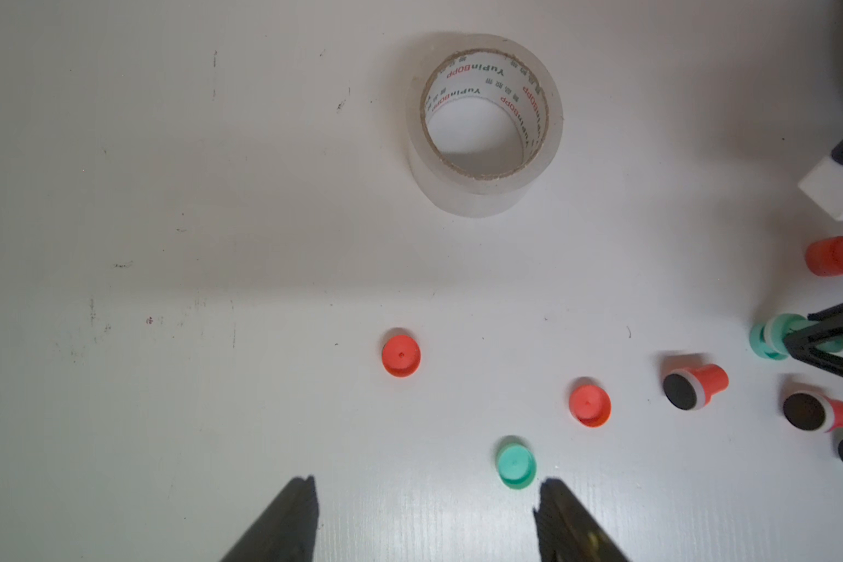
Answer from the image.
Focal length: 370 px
I need to line up with the red cap @ column 401, row 355. How far sideways? -> Left: 18mm.
How far sideways must you move the gripper to be aligned with the green cap @ column 515, row 463? -> Right: 59mm.
how far do the fingers have to go forward to get to the green cap @ column 515, row 463 -> Around 109mm.
Forward gap along the gripper's axis between gripper tips and the red cap @ column 401, row 355? -> Around 143mm.
Along the line the hand is pointing, how far ahead of the fingertips does the bare red stamp lie? -> Around 122mm.
